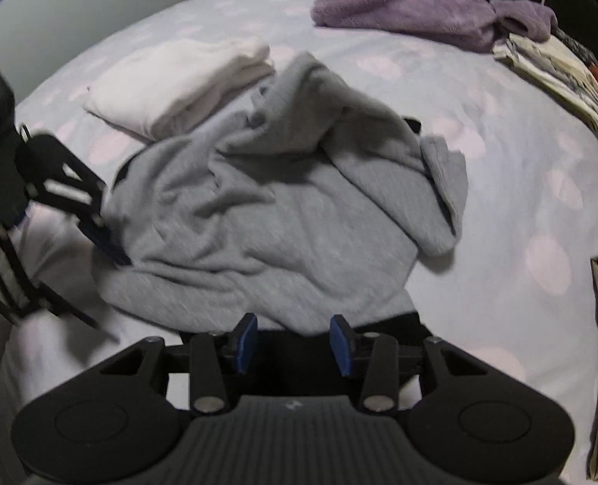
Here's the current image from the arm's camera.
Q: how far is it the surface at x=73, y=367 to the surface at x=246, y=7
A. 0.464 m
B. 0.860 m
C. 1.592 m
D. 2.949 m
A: B
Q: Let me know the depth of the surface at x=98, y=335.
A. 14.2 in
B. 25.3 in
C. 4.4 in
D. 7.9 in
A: D
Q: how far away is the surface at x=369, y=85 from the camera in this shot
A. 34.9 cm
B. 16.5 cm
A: A
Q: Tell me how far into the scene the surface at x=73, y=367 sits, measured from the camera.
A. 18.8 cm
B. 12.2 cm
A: A
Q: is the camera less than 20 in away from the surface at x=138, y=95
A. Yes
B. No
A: A
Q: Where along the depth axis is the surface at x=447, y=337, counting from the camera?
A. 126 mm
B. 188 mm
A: B
